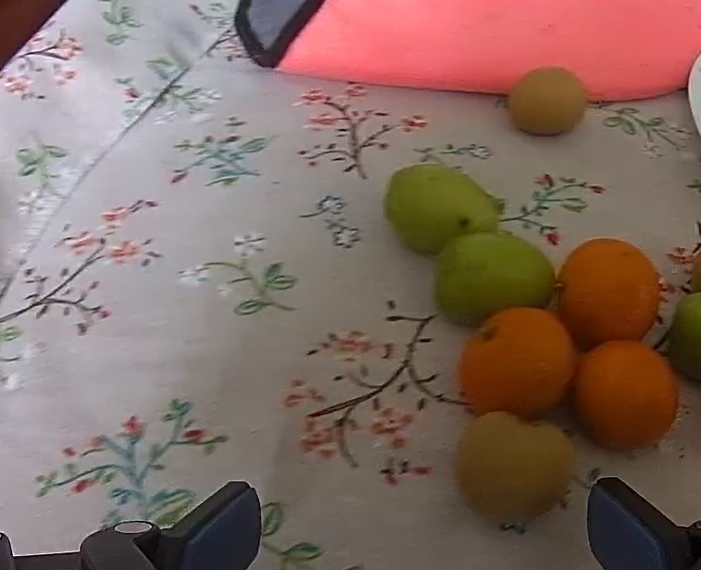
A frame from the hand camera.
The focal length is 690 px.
**Question:** How far is the brownish fruit @ (515, 465) from me, looking through this camera, in millimetres?
**Answer:** 158

**Question:** Between the brownish fruit @ (515, 465) and point (476, 544), how far is it, in millimetres?
**Answer:** 26

**Question:** For point (344, 143) and point (226, 362), which is farther from the camera?
**Answer:** point (344, 143)

**Question:** What distance is point (269, 383) from the camera at, in millimetres?
**Answer:** 198

